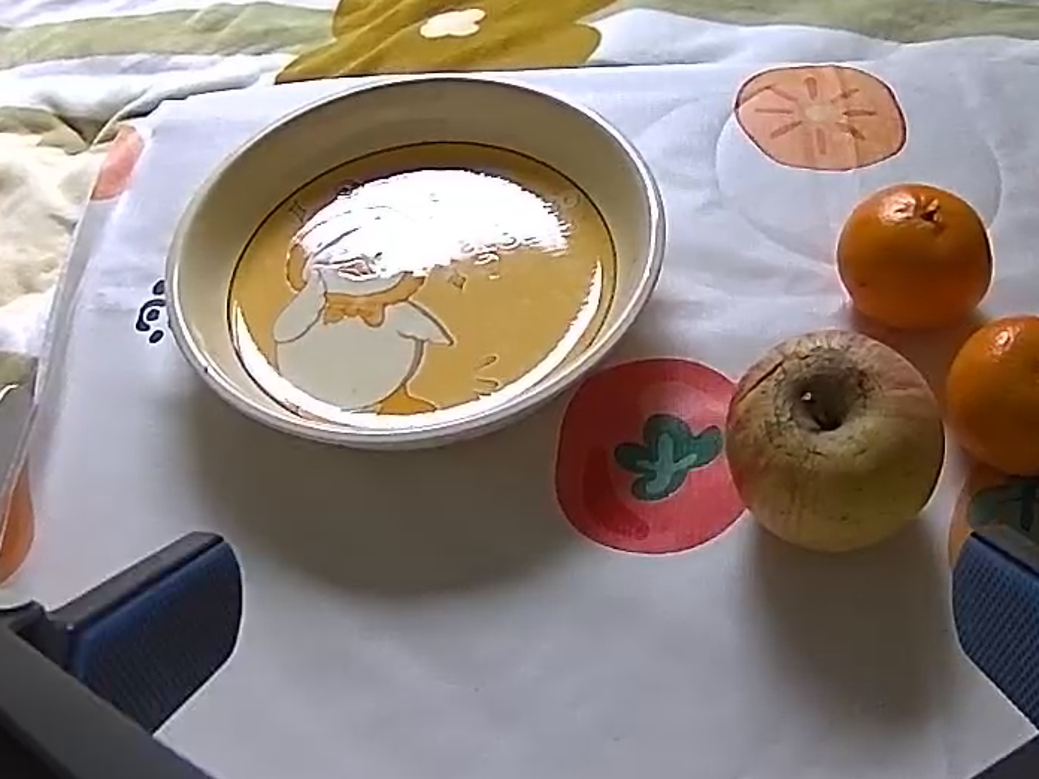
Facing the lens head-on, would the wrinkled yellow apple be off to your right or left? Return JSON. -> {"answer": "left"}
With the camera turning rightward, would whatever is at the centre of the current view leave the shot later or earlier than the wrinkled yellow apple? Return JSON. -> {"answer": "earlier"}
